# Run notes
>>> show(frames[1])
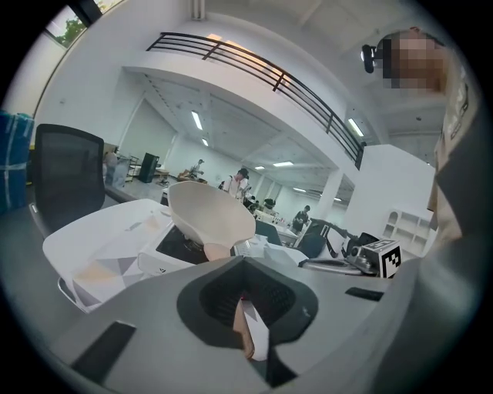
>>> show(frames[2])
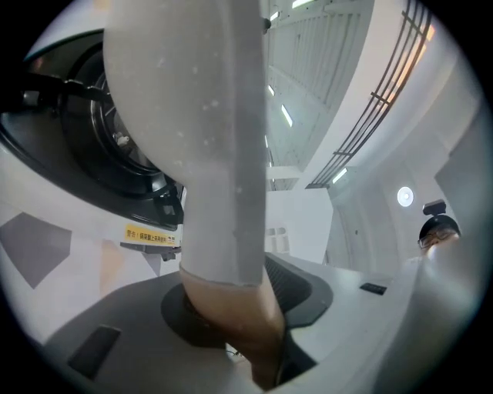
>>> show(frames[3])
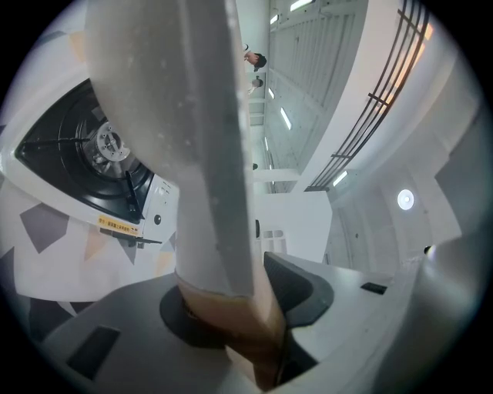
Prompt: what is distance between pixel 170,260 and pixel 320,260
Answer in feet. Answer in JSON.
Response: {"estimate_ft": 11.6}

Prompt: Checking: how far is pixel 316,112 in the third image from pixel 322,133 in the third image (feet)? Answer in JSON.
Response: {"estimate_ft": 1.9}

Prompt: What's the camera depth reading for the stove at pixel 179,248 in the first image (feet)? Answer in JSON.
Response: {"estimate_ft": 0.8}

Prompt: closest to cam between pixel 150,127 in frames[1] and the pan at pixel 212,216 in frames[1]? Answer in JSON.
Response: {"estimate": "pan at pixel 212,216 in frames[1]"}

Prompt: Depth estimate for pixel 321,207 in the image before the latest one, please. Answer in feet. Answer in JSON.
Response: {"estimate_ft": 10.7}

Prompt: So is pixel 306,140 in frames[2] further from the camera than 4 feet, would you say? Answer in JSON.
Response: {"estimate": true}

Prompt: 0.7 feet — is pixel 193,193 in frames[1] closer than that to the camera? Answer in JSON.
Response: {"estimate": false}

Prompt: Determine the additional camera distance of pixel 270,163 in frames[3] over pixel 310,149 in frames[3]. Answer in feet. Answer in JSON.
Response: {"estimate_ft": 7.3}

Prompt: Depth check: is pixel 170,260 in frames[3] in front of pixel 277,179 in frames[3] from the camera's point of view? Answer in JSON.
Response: {"estimate": true}

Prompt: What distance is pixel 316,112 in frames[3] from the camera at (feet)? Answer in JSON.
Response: {"estimate_ft": 6.0}

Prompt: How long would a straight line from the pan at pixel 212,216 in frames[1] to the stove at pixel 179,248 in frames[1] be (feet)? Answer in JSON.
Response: {"estimate_ft": 0.6}

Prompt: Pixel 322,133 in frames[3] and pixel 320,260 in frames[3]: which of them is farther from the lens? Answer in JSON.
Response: {"estimate": "pixel 320,260 in frames[3]"}

